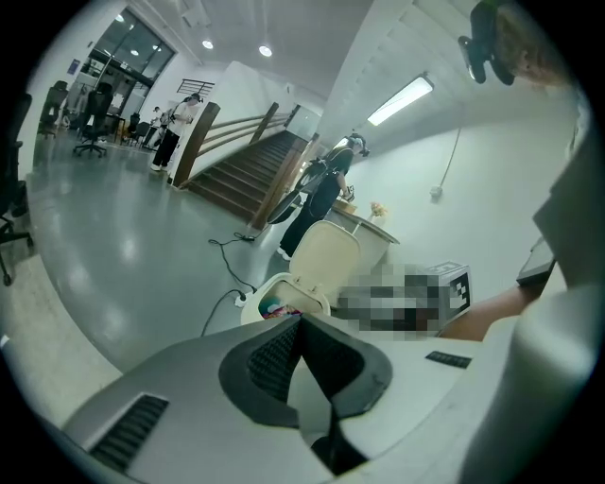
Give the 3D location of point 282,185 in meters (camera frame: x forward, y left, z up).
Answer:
(1.729, 0.260, 0.716)

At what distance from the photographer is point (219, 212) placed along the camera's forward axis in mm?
1738

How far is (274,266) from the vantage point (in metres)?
1.310

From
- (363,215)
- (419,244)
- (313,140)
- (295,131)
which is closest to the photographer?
(419,244)

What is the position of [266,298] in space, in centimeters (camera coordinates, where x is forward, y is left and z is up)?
(50.1, 13.6, -21.0)

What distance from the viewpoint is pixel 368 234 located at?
41.03 inches

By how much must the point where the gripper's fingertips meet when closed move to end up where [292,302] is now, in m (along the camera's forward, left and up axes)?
(0.408, 0.046, -0.176)

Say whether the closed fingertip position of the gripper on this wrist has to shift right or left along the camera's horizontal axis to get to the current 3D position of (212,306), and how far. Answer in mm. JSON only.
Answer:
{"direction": "left", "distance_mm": 474}

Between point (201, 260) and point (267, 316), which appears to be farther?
point (201, 260)

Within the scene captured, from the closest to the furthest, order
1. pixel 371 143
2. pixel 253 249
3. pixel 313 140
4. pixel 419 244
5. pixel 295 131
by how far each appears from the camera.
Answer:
1. pixel 419 244
2. pixel 253 249
3. pixel 371 143
4. pixel 313 140
5. pixel 295 131

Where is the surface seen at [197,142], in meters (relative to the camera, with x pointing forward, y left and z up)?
(1.478, 1.475, 1.399)

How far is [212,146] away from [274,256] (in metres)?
2.184

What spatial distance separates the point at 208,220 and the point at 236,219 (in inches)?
18.34

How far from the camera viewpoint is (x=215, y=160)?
2180mm

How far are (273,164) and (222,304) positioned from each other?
324.8 centimetres

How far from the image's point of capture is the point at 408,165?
56.50 inches

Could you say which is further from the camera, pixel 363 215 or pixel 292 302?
pixel 363 215

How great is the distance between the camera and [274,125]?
3775 mm

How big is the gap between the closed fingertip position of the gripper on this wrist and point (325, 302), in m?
0.394

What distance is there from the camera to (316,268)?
48.7 centimetres

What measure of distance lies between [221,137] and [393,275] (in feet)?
10.506

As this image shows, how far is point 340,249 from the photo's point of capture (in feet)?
1.503

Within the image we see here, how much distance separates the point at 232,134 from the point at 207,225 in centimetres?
218.1

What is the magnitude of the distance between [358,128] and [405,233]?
2.667 m

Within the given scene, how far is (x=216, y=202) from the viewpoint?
74.74 inches

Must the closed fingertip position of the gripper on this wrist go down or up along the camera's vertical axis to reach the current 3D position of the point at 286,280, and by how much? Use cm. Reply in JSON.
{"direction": "down", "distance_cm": 8.1}

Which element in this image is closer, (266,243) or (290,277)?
(290,277)
